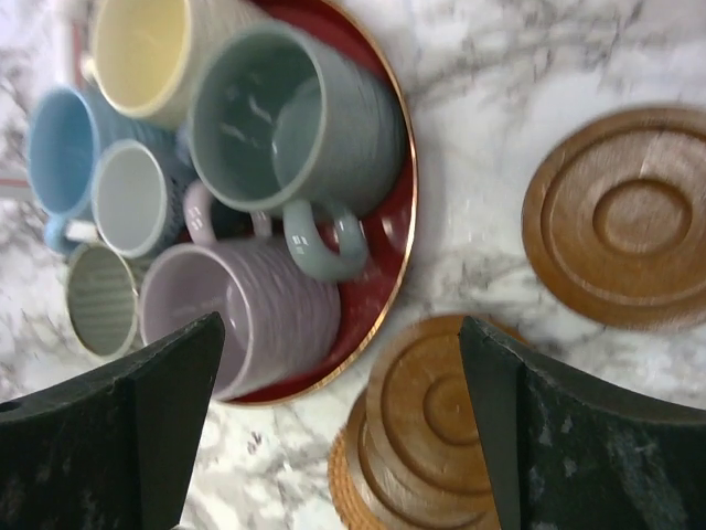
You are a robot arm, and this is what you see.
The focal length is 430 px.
In the left-right direction, the woven coaster at x=339, y=479 is displaced from the claw by 6 mm left.
